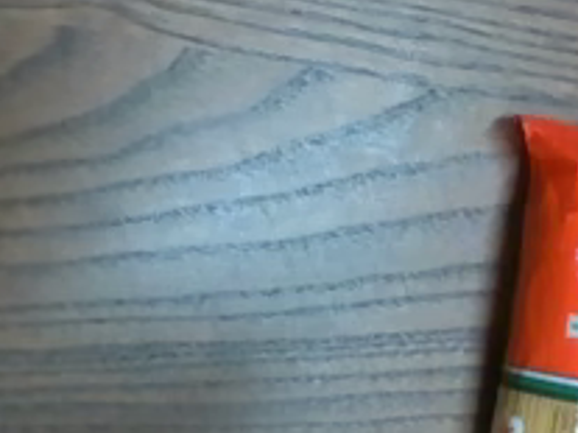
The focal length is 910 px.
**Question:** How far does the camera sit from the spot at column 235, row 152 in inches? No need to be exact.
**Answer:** 9

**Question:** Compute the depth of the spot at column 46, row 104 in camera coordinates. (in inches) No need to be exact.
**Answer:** 9

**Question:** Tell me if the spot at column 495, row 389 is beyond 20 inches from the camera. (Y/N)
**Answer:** N.

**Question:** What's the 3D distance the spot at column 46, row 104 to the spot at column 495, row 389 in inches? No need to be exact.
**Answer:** 5

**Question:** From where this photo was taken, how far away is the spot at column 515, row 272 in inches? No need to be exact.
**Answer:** 10

